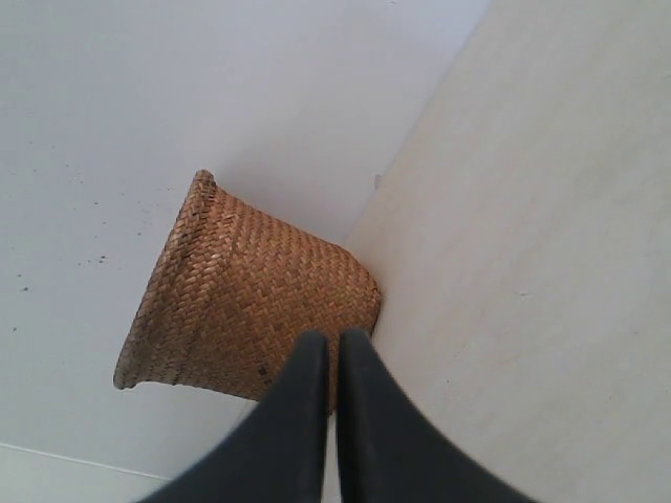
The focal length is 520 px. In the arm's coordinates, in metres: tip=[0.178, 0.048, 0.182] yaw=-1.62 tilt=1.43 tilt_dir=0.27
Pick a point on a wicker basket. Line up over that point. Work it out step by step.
Wicker basket: pixel (246, 304)
Where the gripper would land: right of the image
Offset right in the image ≈ -0.300 m
Offset up in the image ≈ 0.278 m
Image right, in the arm's axes = (cos(yaw), sin(yaw)) = (cos(-1.62), sin(-1.62)) = (-0.049, -0.999)
Image up, in the arm's axes = (-sin(yaw), cos(yaw)) = (0.999, -0.049)
Move = offset right × image right + offset up × image up = -0.300 × (-0.049, -0.999) + 0.278 × (0.999, -0.049) = (0.292, 0.286) m
Goal = tip + move = (0.178, 0.048) + (0.292, 0.286) = (0.470, 0.334) m
Length of the move = √(0.292² + 0.286²) = 0.409 m
Already lined up (within 0.02 m)? 0.409 ≥ 0.02, so no
